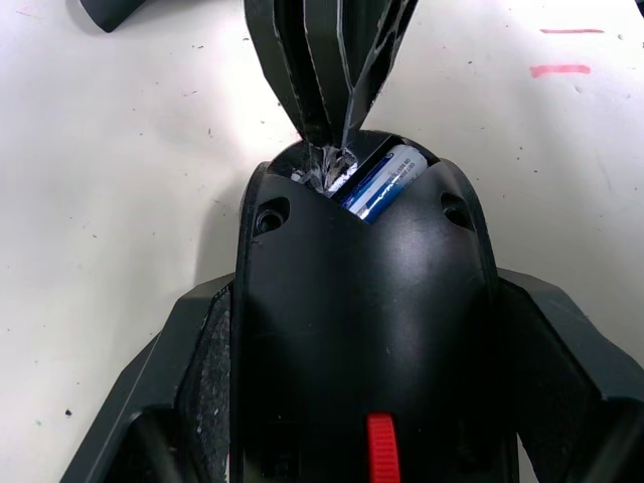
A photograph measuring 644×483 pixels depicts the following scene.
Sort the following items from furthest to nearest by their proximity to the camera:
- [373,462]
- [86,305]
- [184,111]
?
[184,111], [86,305], [373,462]

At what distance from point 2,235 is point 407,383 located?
0.118m

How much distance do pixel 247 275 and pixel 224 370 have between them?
1.9cm

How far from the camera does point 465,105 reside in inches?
5.14

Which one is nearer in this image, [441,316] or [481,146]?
[441,316]

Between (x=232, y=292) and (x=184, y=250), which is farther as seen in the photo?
(x=184, y=250)

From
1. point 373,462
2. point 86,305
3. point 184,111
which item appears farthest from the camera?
point 184,111

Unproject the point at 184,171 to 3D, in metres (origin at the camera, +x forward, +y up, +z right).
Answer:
(0.121, 0.021, -0.042)

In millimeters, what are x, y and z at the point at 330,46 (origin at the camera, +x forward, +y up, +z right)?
(65, 32, 1)

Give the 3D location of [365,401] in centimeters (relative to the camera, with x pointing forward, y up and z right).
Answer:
(7.1, -2.9, 0.8)

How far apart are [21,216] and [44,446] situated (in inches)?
2.56

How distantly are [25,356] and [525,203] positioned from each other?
0.457 feet

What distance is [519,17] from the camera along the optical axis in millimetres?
150

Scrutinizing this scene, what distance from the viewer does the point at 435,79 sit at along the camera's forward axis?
13.6 cm

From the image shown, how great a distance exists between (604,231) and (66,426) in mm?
145

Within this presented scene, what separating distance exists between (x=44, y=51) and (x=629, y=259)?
0.206m

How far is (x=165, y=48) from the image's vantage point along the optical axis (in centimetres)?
14.5

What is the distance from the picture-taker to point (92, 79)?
0.456 ft

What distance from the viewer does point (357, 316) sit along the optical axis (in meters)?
0.078

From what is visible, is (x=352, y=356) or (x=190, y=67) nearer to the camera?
(x=352, y=356)

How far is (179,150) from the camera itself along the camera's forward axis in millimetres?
124

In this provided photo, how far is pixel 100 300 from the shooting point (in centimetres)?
10.3

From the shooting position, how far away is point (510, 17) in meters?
0.149
